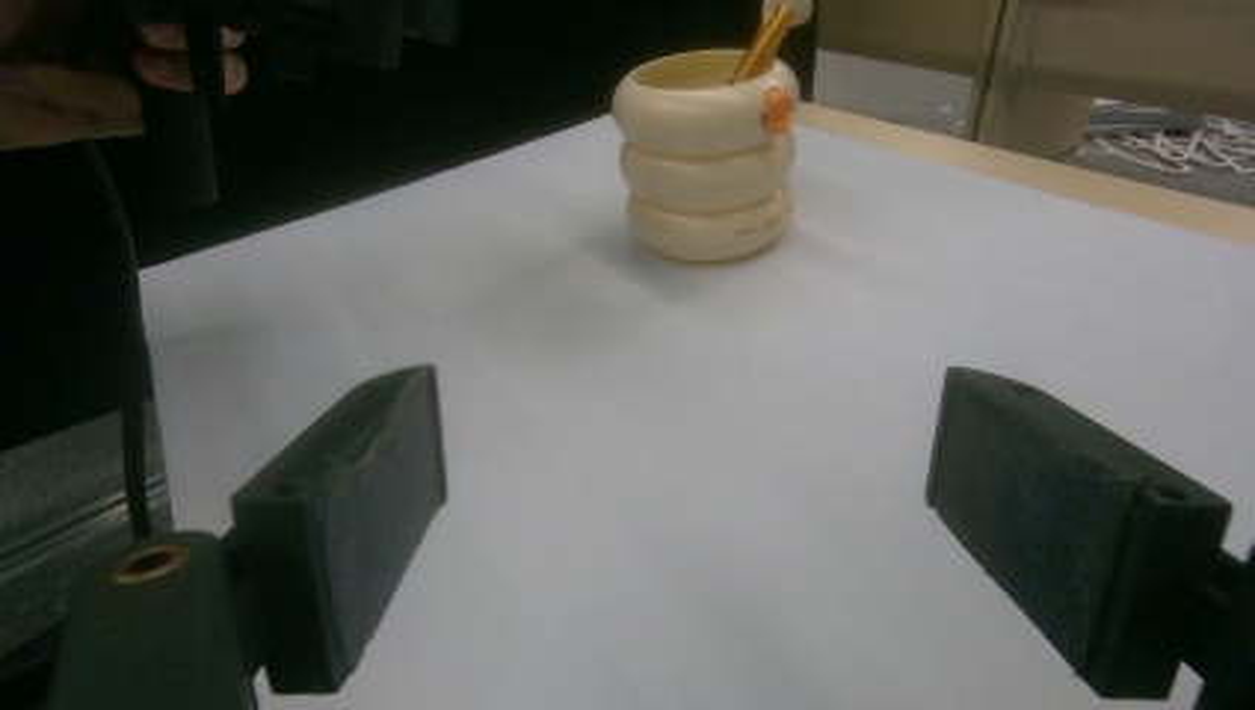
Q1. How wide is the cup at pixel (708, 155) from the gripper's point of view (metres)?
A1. 0.098 m

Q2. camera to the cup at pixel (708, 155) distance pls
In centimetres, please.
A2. 33.8 cm

